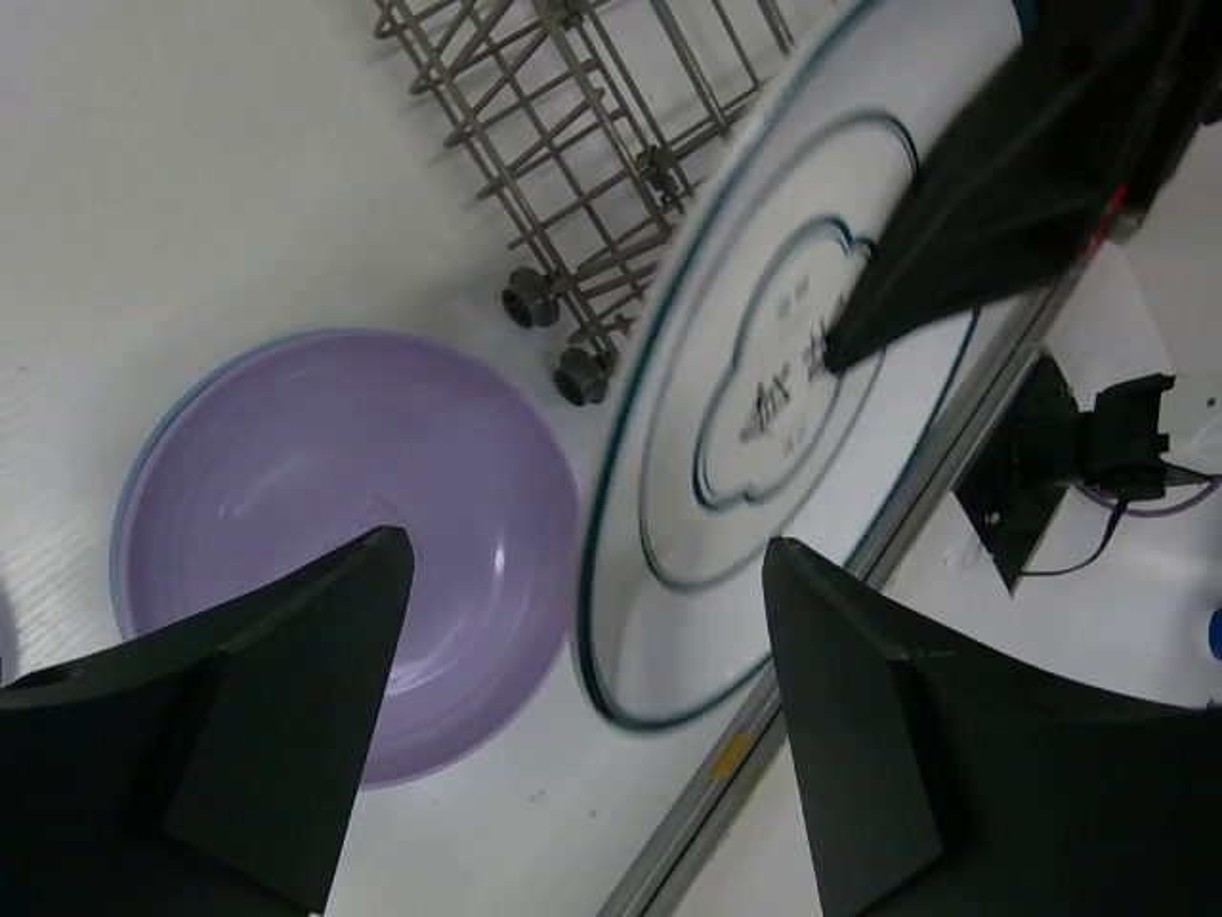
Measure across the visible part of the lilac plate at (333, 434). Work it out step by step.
Actual size: about 20.4 cm
Opposite edges: (169, 416), (555, 657)
Apparent size = sqrt((555 - 169)^2 + (657 - 416)^2) = 455 px
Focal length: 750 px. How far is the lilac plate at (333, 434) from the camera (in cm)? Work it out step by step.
Depth = focal length * actual size / apparent size = 750 * 20.4 / 455 = 33.6 cm
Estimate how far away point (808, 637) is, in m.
0.115
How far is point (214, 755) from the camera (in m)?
0.081
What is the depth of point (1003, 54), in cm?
17.0
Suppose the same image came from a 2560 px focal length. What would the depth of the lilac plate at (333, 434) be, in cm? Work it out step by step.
Depth = focal length * actual size / apparent size = 2560 * 20.4 / 455 = 114.8 cm
